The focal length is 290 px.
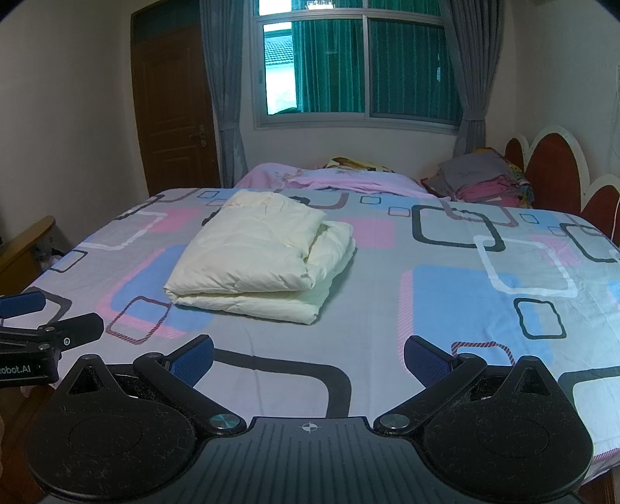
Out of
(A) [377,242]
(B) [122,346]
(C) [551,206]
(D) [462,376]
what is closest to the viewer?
(D) [462,376]

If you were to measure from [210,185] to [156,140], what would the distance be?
2.271ft

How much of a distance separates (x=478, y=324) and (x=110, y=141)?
109.33 inches

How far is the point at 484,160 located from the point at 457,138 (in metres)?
0.411

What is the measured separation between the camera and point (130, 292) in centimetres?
45.2

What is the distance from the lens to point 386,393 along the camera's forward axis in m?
0.274

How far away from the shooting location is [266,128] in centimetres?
202.6

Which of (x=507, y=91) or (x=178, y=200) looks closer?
(x=178, y=200)

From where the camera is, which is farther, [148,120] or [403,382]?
[148,120]

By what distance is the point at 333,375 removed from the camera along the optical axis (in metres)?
0.301

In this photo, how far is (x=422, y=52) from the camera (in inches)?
62.18

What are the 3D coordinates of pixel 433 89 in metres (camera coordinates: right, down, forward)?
(0.916, -1.347, 1.713)

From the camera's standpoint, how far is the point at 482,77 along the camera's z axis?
1.479 meters

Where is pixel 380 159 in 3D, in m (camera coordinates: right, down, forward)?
(0.522, -0.824, 2.017)

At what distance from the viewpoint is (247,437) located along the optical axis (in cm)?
5.1

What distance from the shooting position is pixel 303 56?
1755mm

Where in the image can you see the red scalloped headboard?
(550, 155)

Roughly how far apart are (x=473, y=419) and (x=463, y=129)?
7.467 feet
